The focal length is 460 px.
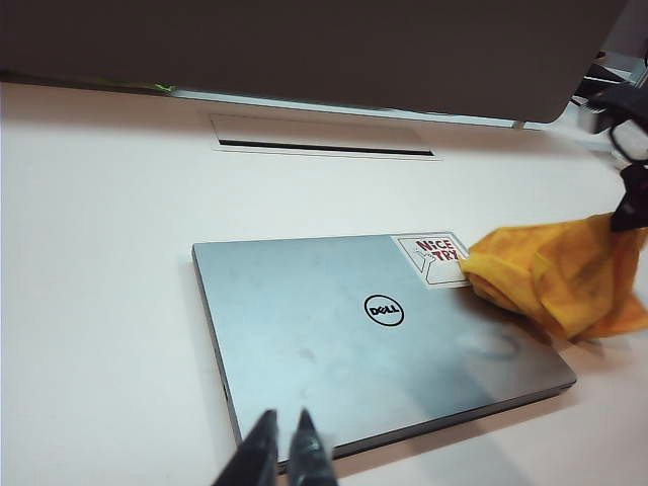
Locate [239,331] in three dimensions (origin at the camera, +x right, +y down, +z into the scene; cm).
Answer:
(-7.7, 7.2, 38.0)

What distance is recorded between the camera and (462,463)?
0.363m

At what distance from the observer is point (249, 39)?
2.245ft

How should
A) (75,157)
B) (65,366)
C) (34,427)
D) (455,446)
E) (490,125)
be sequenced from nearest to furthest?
1. (34,427)
2. (65,366)
3. (455,446)
4. (75,157)
5. (490,125)

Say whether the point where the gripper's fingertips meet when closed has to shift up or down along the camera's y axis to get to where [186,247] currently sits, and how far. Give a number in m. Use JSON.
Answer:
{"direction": "up", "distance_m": 0.035}

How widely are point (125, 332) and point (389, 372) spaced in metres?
0.219

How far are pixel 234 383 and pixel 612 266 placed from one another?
1.307 ft

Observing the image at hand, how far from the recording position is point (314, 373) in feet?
1.204

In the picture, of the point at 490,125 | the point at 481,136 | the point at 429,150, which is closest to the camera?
the point at 429,150

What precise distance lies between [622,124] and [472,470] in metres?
0.327

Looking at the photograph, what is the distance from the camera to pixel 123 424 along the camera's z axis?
0.319 meters

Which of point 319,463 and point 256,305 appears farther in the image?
point 256,305

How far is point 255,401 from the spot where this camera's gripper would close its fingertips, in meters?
0.257

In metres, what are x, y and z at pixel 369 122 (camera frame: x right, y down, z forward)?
(0.067, -0.225, 0.846)

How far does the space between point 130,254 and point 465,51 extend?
2.229 feet

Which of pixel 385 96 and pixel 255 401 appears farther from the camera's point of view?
pixel 385 96

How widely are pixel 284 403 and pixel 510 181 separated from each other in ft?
2.045

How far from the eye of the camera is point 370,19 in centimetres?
72.4

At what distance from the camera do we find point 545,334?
480mm

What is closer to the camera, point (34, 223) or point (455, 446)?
point (455, 446)

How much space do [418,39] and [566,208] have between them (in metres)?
0.378

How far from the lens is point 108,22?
60.8 cm

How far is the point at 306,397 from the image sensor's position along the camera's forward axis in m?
0.349

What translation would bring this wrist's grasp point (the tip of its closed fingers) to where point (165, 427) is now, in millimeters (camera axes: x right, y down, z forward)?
(-108, 91, 230)

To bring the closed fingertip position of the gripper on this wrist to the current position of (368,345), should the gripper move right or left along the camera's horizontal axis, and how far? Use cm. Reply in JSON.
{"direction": "right", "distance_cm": 4.0}

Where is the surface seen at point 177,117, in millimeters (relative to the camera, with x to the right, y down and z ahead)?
(-225, -183, 670)

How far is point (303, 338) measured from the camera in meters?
0.391
